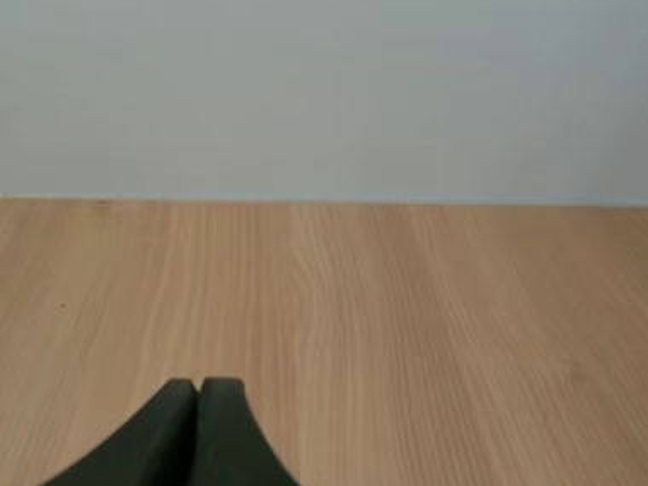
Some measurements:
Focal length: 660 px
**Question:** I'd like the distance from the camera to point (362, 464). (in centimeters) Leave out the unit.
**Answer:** 28.7

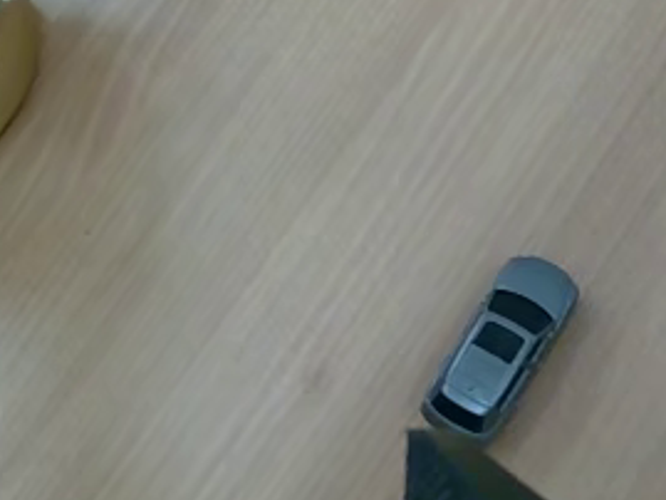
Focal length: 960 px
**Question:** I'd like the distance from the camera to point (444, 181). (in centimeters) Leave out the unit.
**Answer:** 36.5

